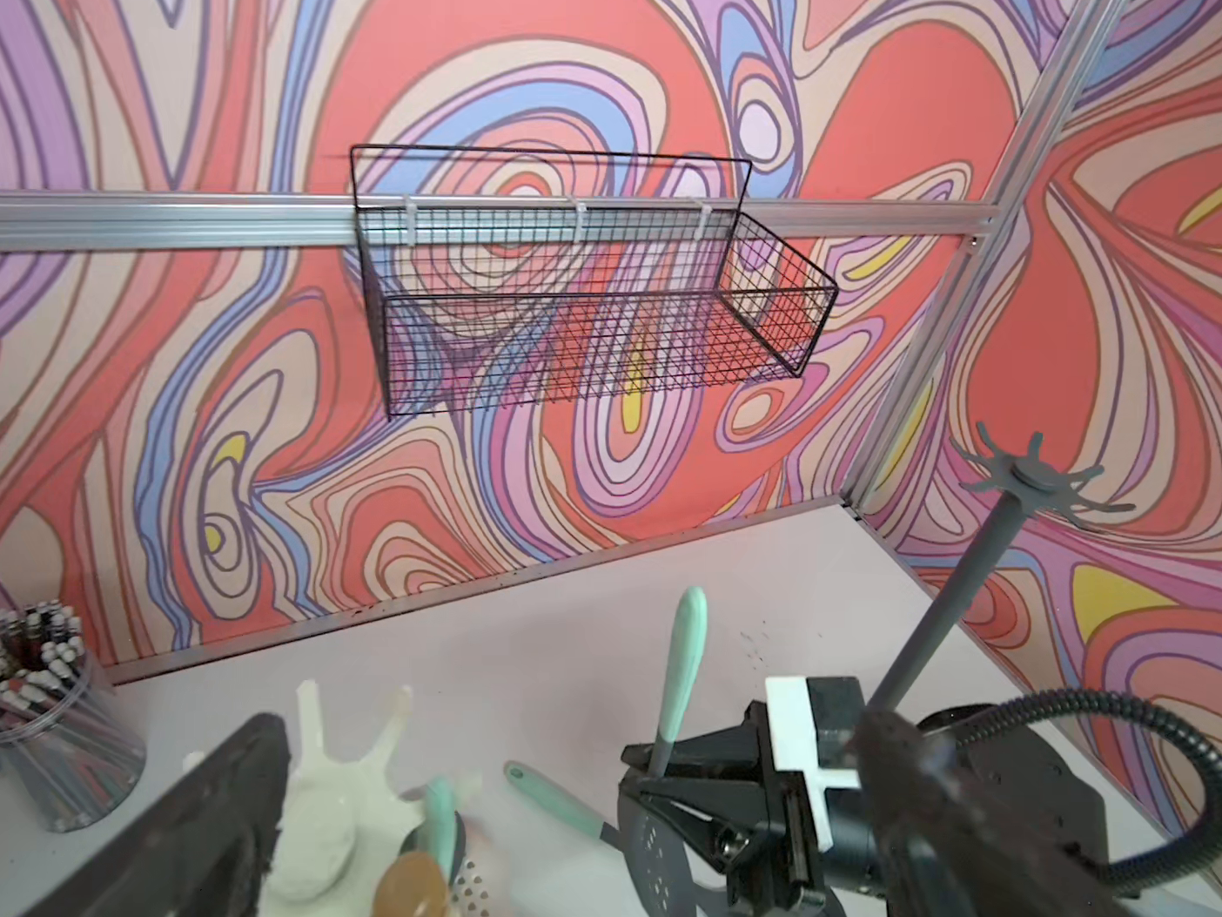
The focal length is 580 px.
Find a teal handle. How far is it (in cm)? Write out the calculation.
Location: (533, 786)
Opposite edges: (504, 767), (600, 830)
Apparent size = sqrt((600 - 504)**2 + (830 - 767)**2) = 115 px
Real size ~ 10.6 cm
Depth = focal length * real size / apparent size = 580 * 10.6 / 115 = 53.5 cm
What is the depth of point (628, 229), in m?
0.548
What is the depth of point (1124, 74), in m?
0.632
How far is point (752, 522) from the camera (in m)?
0.935
